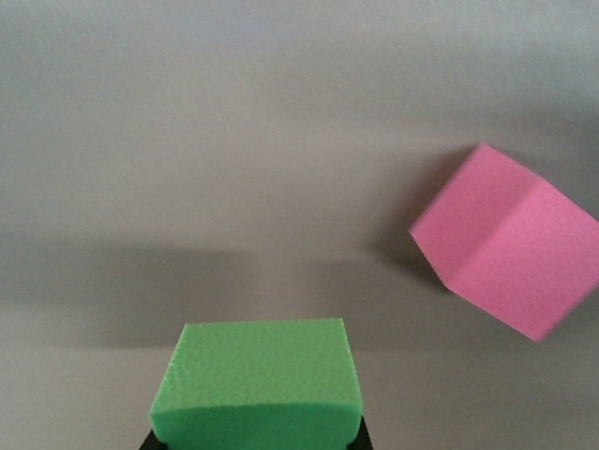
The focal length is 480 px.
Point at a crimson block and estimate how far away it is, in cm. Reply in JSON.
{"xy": [517, 259], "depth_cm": 20.5}
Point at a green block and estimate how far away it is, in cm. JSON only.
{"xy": [258, 391], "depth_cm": 13.7}
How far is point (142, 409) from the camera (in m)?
0.311
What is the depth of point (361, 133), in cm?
23.8
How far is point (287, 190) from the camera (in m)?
0.249
